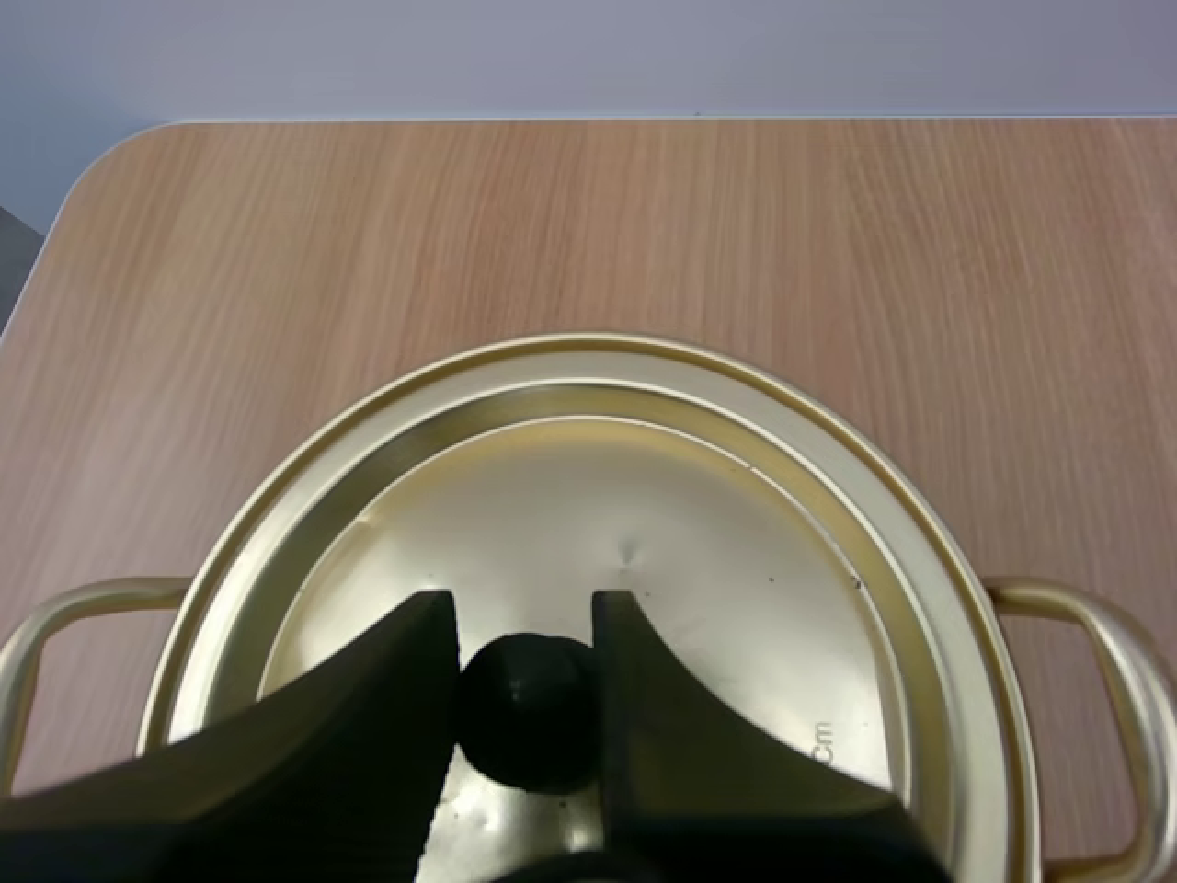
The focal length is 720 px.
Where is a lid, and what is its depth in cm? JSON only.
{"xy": [525, 477], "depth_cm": 15.8}
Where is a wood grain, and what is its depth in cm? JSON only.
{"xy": [962, 284], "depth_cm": 24.0}
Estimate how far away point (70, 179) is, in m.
0.361
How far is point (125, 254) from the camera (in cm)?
28.8
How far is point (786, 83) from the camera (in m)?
0.262
